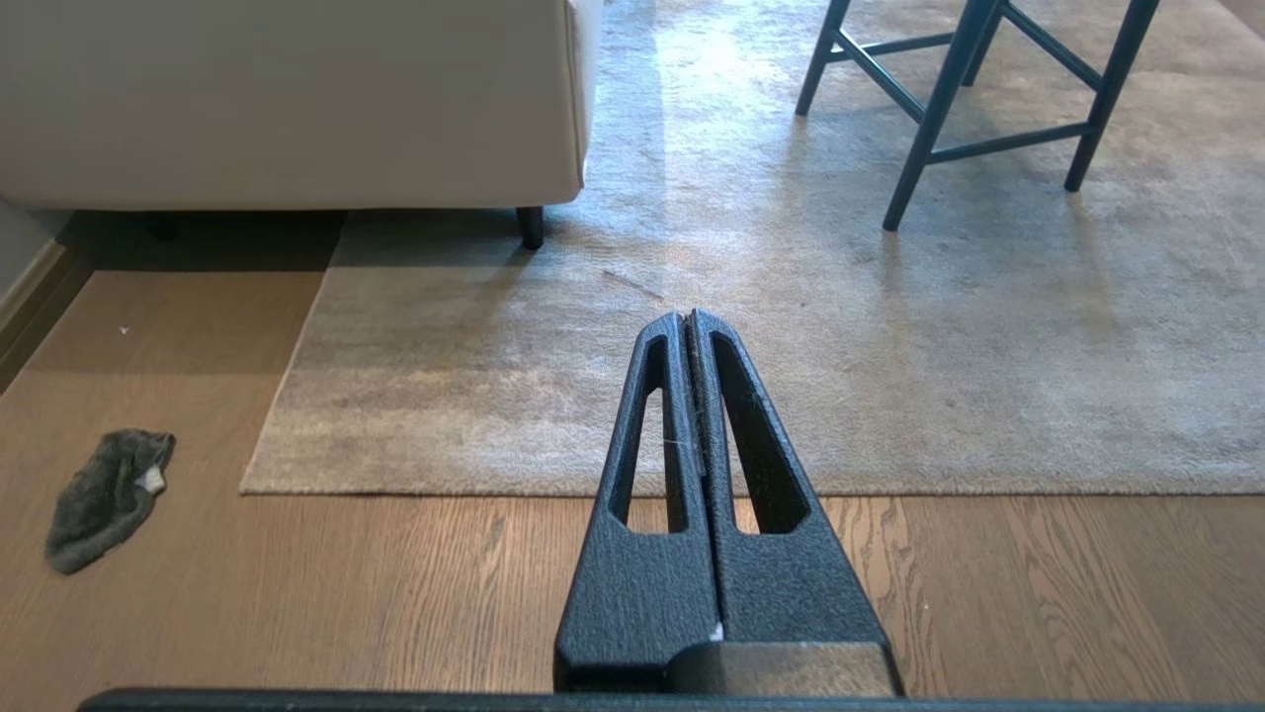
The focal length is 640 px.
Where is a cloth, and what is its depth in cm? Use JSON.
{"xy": [108, 497], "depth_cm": 78.8}
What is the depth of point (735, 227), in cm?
109.6
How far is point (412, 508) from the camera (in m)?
0.803
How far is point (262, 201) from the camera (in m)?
0.918
